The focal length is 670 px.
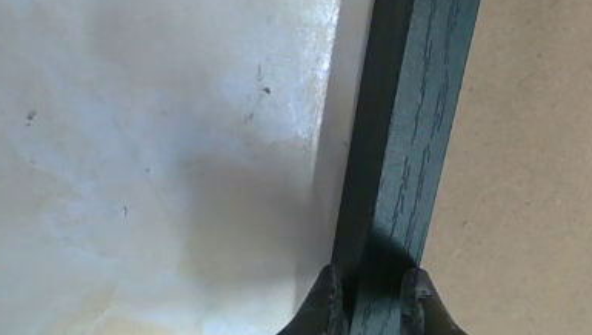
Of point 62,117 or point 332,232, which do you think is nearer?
point 62,117

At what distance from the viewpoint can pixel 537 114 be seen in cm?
14.7

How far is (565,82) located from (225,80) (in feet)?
0.251

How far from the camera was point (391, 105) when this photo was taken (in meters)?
0.131

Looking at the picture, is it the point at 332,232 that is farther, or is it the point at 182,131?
the point at 332,232

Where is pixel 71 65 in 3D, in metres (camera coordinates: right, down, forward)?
(-0.038, -0.017, 0.119)

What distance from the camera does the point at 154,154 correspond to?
12.9cm

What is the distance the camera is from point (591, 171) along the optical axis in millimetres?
160

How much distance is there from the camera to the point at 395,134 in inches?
5.23

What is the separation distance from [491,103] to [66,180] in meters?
0.087

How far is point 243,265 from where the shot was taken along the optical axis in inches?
5.74

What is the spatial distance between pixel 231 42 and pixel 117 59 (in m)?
0.020

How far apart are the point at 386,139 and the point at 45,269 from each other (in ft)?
0.231

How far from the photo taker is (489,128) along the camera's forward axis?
14.4 cm

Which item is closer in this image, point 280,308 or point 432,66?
point 432,66

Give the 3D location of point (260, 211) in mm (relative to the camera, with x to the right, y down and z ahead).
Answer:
(-7, 9, 142)

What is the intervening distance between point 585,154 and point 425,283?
0.058 m

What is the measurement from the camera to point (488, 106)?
0.142 metres

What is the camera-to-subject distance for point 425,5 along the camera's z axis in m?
0.125

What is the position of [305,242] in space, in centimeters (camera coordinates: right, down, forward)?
(0.2, 1.7, 14.8)
